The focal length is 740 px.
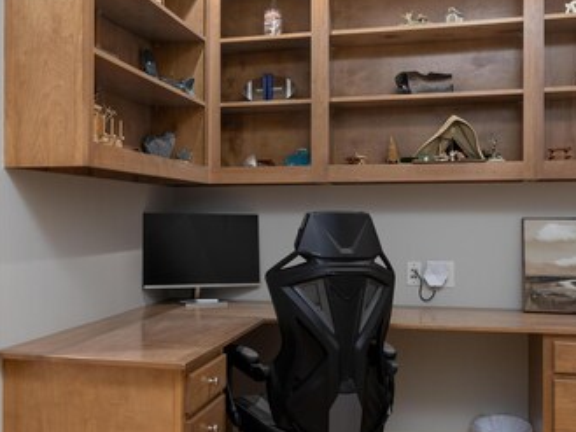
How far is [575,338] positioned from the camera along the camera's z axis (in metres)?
3.02

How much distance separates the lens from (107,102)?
3.16 meters

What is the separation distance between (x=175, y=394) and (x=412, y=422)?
1.90 m

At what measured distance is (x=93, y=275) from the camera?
2933 millimetres

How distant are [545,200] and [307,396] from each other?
1.71 metres

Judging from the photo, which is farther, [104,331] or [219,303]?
[219,303]

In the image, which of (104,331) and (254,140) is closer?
(104,331)

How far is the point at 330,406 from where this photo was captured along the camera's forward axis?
2570mm

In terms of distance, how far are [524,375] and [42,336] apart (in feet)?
7.52

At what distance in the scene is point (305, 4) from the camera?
12.6 ft

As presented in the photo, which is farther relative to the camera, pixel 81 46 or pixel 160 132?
pixel 160 132

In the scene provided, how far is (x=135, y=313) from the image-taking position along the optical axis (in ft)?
10.6

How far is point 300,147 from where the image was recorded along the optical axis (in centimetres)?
386

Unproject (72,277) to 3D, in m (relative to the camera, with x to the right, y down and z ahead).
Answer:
(-0.82, 0.23, 2.75)

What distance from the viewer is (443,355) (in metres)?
3.73

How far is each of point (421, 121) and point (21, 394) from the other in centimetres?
233

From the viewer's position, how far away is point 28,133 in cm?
225

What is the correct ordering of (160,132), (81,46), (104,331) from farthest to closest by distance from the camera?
(160,132)
(104,331)
(81,46)

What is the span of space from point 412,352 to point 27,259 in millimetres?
2070

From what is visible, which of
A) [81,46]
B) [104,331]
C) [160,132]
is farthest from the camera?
[160,132]

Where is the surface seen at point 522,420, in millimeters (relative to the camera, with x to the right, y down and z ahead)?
(1074, 950, 3599)

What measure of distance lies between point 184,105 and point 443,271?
58.4 inches

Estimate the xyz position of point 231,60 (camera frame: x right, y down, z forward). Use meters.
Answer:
(-0.30, -0.82, 3.92)
